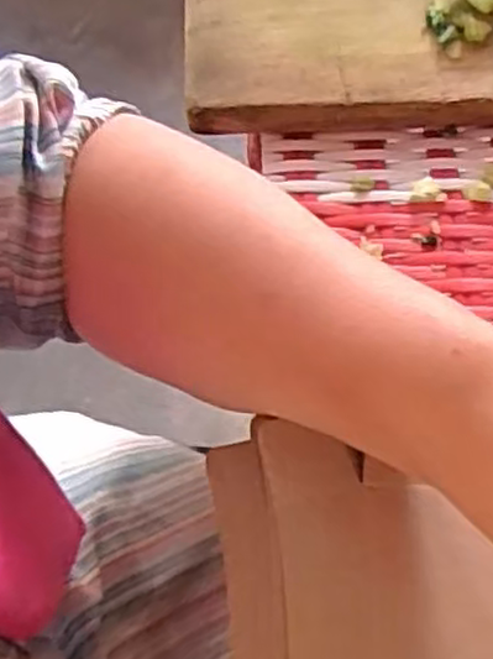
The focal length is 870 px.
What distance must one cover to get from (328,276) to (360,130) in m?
0.132

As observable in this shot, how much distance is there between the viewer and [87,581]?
0.461m

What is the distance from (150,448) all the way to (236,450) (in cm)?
25.4

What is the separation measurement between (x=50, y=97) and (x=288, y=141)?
0.354 ft

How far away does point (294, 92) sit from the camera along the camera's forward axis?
0.378 m

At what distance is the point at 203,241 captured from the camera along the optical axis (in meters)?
0.297

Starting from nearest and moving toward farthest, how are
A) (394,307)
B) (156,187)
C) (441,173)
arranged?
(394,307), (156,187), (441,173)

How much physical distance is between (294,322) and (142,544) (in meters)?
0.268

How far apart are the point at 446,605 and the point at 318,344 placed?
93 millimetres

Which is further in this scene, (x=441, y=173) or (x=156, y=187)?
(x=441, y=173)

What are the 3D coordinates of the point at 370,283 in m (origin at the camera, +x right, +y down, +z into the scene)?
(0.039, -0.014, 0.270)

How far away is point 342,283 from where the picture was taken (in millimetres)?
270

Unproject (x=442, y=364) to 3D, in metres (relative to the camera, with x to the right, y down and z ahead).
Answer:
(0.056, 0.009, 0.247)

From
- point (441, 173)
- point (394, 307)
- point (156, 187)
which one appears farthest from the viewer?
point (441, 173)

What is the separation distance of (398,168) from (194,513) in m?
0.253

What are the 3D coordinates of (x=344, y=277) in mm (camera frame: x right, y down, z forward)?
(31, -17, 272)

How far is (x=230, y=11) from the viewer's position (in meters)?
0.398

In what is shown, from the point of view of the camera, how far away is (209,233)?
0.975 feet

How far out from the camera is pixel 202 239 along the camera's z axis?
29.7 cm

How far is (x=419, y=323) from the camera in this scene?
0.256 metres

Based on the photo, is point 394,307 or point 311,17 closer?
point 394,307

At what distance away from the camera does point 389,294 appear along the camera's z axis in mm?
265
